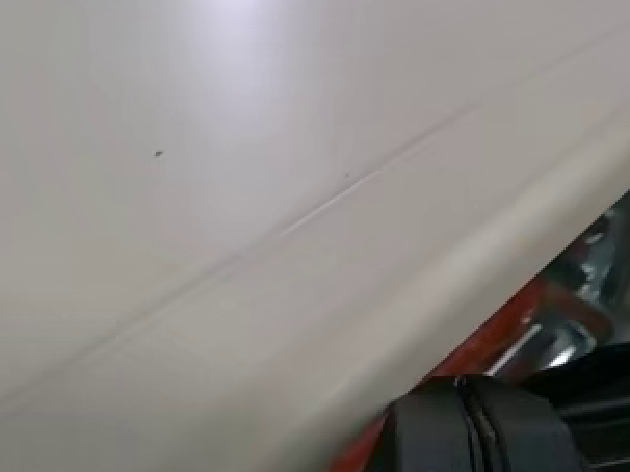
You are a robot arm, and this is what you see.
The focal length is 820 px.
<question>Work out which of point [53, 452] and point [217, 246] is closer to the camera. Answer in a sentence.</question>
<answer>That would be point [53, 452].</answer>
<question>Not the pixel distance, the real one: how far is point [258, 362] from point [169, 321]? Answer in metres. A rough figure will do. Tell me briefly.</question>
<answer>Just about 0.01 m.</answer>
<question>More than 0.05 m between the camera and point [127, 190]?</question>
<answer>yes</answer>
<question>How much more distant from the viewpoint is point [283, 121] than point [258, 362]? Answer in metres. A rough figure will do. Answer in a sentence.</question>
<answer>I'd say 0.03 m.</answer>
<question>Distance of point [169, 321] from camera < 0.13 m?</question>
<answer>yes</answer>
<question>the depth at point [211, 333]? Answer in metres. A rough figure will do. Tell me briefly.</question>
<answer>Depth: 0.09 m.</answer>
